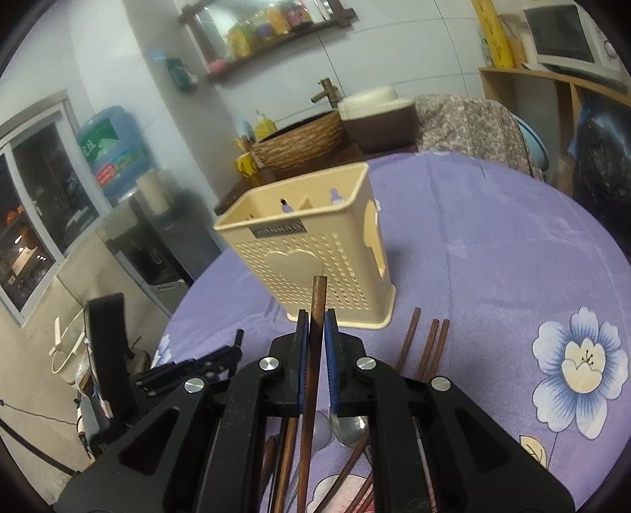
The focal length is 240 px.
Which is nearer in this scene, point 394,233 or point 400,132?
point 394,233

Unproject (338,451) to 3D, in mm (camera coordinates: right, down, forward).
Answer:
(20, 171, 159)

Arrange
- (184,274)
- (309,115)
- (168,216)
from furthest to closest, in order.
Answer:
(309,115)
(184,274)
(168,216)

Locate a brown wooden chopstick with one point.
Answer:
(317, 300)

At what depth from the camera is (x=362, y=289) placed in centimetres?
20.8

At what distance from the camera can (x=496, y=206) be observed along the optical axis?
0.959 feet

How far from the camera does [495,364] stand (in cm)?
15.7

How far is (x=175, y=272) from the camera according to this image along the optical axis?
0.91 m

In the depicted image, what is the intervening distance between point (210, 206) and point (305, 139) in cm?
52.8

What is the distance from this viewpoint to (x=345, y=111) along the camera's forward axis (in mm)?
613

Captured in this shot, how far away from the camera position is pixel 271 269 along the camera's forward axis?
23.3cm

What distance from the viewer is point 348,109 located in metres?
0.60

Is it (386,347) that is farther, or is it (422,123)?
(422,123)

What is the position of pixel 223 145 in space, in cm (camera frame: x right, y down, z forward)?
(-44.0, -52.8, 102.1)

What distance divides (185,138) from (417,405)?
1.06 metres

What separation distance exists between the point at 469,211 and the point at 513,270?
0.429ft

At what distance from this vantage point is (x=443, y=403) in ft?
0.18

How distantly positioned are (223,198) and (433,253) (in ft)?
3.02

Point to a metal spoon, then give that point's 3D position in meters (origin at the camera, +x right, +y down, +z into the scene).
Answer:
(346, 426), at (0.027, 0.146, 0.167)
